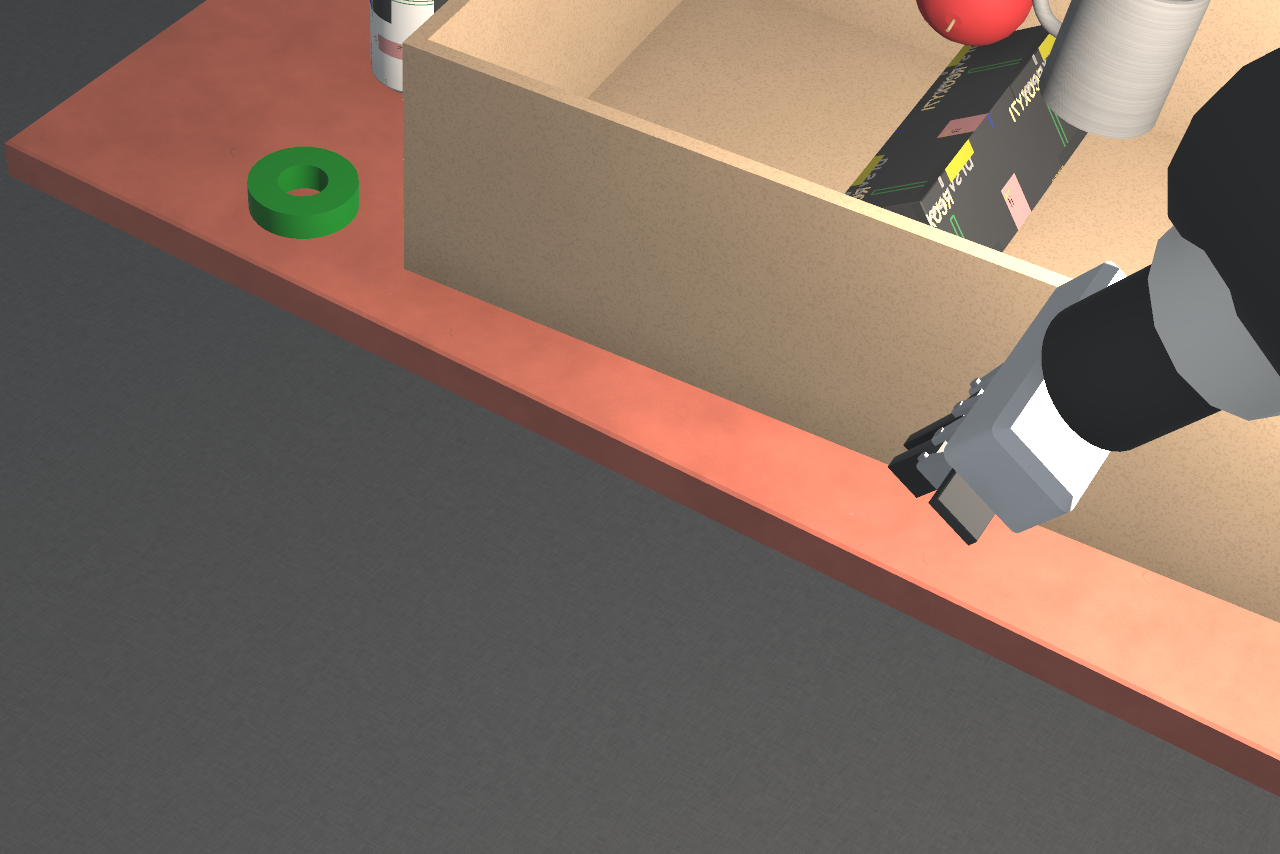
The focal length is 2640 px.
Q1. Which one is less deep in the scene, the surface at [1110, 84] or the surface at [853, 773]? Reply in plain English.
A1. Of the surface at [1110, 84] and the surface at [853, 773], the camera is closer to the surface at [1110, 84].

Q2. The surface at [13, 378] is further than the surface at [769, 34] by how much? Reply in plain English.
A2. With the surface at [769, 34] set to zero depth, the surface at [13, 378] sits at 0.70 m.

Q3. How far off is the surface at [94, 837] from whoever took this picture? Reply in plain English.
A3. Measured from the camera, the surface at [94, 837] is 2.15 m away.

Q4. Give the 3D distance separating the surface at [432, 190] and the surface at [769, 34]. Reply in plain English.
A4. The surface at [432, 190] and the surface at [769, 34] are 0.36 m apart.

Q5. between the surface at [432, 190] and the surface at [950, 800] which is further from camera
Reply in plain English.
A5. Between the surface at [432, 190] and the surface at [950, 800], the more distant from the lens is the surface at [950, 800].

